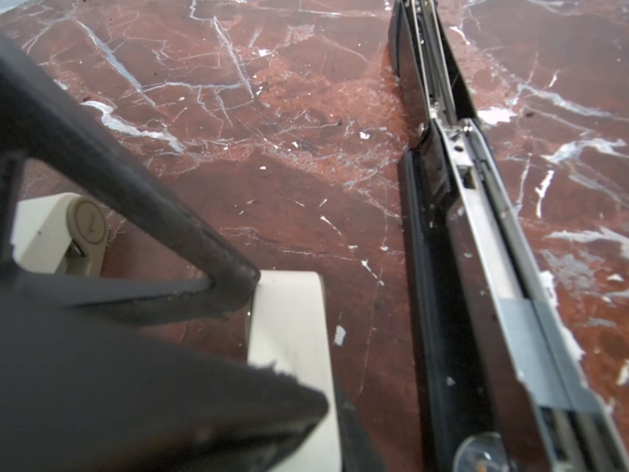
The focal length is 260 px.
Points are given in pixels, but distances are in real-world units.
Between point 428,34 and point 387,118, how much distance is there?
0.160ft

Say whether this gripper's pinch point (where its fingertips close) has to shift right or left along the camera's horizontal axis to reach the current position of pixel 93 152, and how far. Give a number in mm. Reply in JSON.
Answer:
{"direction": "left", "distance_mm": 29}

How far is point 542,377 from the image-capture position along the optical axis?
0.254 feet

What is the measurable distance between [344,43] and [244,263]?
0.22 metres

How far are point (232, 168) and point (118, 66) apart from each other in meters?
0.17

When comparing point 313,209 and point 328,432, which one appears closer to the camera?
point 328,432

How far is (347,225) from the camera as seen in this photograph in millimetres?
136

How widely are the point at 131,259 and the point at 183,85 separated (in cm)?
14.4

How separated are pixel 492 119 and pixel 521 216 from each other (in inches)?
2.59

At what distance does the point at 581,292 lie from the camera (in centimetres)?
12.2

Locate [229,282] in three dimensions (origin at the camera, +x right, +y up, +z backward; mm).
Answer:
(-26, -13, -76)

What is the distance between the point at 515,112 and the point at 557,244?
0.09 metres

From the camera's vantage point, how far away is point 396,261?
0.13 metres

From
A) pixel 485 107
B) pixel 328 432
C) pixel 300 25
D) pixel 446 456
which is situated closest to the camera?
pixel 328 432

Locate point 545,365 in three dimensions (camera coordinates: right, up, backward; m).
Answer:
(0.060, -0.032, -0.079)

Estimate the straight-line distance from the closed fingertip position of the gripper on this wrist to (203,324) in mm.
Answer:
41

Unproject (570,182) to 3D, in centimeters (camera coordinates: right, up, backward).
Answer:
(12.5, 2.5, -15.1)

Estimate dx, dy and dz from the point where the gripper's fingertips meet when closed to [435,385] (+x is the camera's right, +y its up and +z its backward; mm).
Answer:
(54, 4, -3)

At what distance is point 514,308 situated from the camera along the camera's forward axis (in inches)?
3.33

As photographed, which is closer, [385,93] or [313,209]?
[313,209]

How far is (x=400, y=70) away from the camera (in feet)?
0.61

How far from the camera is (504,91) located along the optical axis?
0.613 feet

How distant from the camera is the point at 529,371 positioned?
78mm

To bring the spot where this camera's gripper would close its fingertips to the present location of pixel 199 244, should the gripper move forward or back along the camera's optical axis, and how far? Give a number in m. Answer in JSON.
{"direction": "back", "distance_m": 0.027}

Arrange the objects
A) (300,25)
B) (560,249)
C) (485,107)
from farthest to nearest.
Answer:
(300,25)
(485,107)
(560,249)

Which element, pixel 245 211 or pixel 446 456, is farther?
pixel 245 211

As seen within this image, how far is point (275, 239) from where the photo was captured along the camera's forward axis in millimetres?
131
